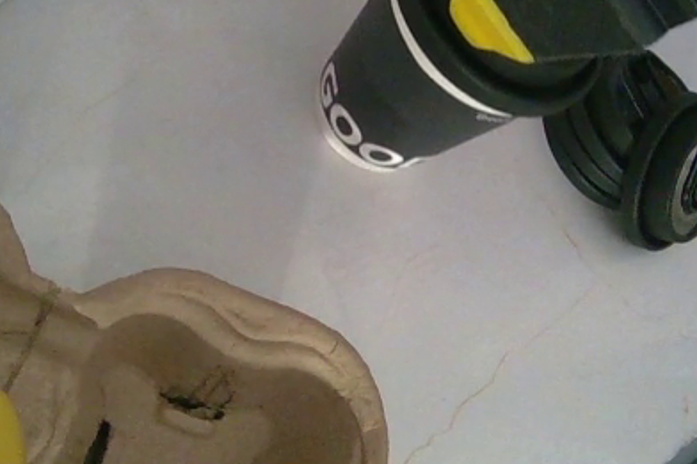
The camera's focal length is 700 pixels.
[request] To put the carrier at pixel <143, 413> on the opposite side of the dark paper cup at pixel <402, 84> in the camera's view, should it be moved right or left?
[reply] Right.
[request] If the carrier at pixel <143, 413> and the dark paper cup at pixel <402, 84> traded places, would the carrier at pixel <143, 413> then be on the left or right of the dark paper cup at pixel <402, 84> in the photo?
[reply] Right.
